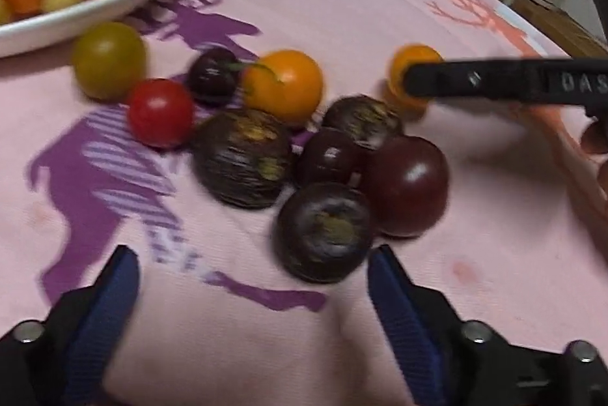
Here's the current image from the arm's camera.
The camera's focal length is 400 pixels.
the spot where the dark red plum located at (409,186) is: what camera-relative move (left/right, up/down, forward/back) gets the dark purple fruit located at (324,232) there? In millimeters, please. Count right and down and forward as positive.
(35, -15, 8)
With the gripper fingers opening to 50 millimetres, is the dark purple fruit located at (324,232) narrow enough to fit between them?
yes
